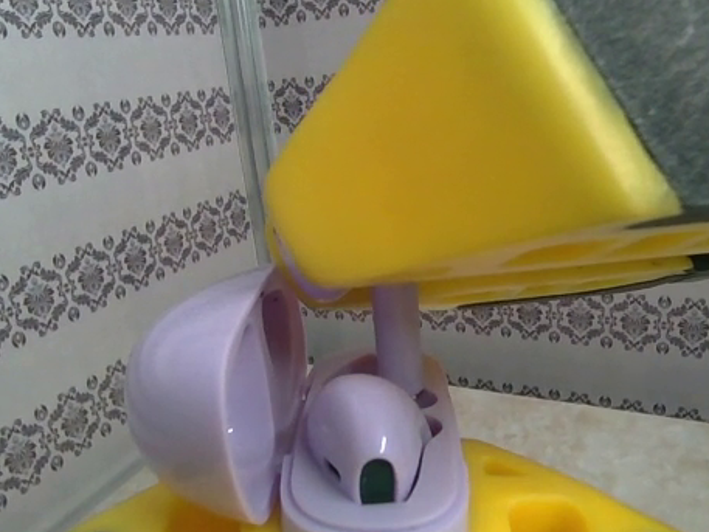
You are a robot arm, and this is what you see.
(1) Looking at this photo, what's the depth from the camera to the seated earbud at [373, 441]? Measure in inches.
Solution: The depth is 2.5 inches.
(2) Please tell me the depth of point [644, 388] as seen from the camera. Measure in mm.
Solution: Looks like 697 millimeters.
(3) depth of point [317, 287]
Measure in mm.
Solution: Approximately 75 millimeters.
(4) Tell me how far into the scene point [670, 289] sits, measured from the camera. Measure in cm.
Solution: Around 64.8 centimeters.
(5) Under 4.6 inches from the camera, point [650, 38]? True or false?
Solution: True
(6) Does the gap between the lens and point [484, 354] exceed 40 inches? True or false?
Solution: False
